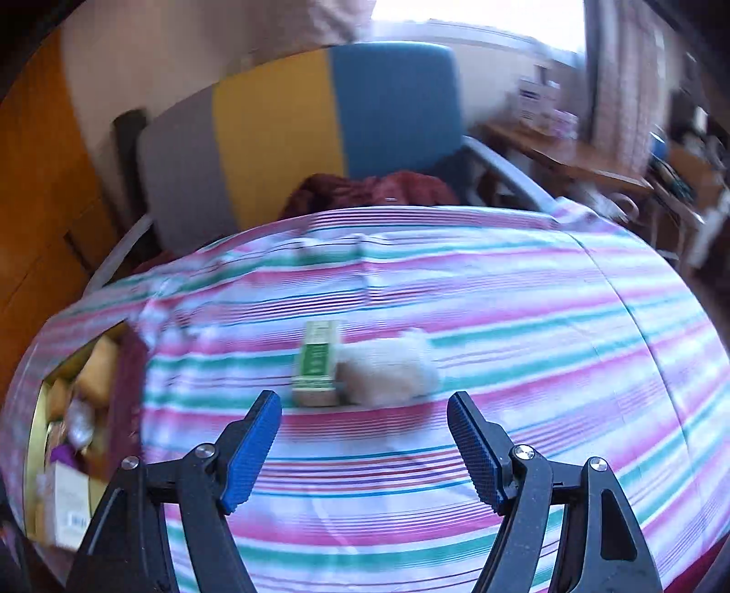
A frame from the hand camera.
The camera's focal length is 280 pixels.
- What depth would a depth sensor at the camera report for the small green box at (316, 362)? Roughly is fine.
- 22 centimetres
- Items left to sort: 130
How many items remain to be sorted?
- 130 items
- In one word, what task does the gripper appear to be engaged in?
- Grasping
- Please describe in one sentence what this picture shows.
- A two-fingered gripper is positioned above a table with a striped cloth, on which there are a small green and white box, a pale rounded object and an open container of assorted items, with a multicoloured chair behind the table.
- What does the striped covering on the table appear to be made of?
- It appears to be made of fabric.
